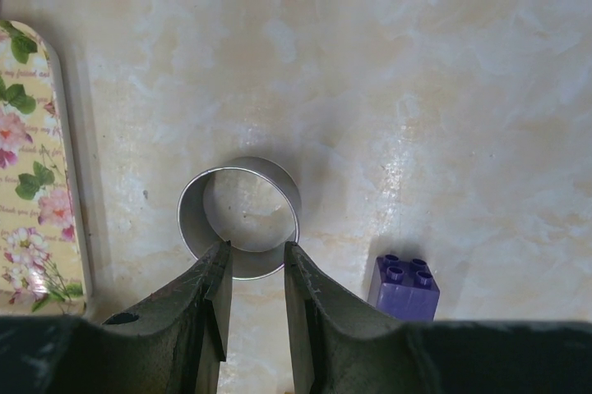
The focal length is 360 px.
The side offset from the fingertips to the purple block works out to 8.1 cm to the right.
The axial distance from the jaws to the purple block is 0.7 cm.
